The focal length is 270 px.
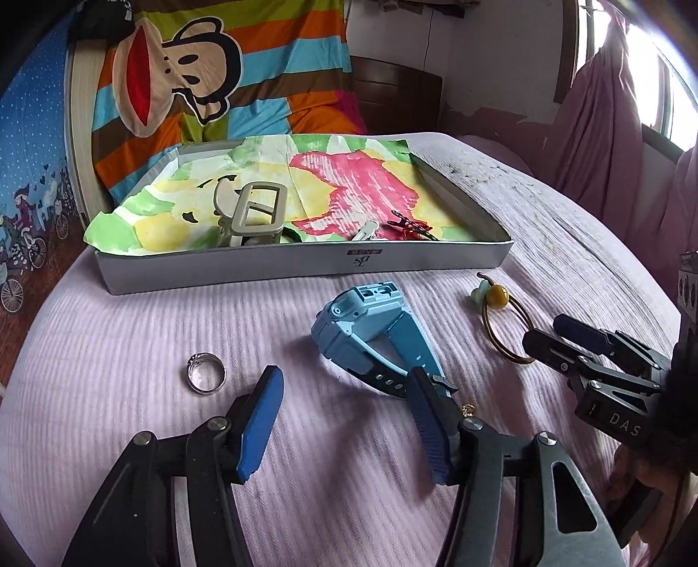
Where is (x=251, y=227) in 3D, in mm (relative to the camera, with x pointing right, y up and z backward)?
(-58, 48, -156)

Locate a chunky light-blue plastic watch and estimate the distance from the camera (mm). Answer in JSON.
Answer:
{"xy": [371, 331], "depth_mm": 143}

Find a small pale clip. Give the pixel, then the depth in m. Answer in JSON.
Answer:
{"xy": [364, 230], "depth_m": 0.212}

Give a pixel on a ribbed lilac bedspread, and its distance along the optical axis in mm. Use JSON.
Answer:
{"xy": [130, 331], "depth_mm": 115}

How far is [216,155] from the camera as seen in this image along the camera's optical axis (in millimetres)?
287

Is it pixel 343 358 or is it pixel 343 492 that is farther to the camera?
pixel 343 358

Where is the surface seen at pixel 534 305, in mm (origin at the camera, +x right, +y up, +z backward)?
(165, -1, -191)

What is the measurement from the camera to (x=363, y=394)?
0.128 m

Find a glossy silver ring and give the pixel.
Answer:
[206, 374]

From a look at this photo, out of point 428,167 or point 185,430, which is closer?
point 185,430

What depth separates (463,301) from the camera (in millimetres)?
182

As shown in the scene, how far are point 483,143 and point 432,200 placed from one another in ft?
3.296

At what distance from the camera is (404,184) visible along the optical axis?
0.320 metres

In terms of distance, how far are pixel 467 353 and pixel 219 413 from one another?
0.144 meters

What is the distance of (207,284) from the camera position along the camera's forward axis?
15.4 cm

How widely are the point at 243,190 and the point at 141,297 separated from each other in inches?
4.16

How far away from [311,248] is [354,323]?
0.055 m

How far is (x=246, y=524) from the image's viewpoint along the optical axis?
0.236 feet

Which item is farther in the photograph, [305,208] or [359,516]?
[305,208]

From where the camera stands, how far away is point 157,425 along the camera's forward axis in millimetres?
89

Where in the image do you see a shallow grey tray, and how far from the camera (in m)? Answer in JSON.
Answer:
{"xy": [305, 268], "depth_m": 0.167}

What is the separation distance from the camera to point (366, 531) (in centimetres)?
7.9
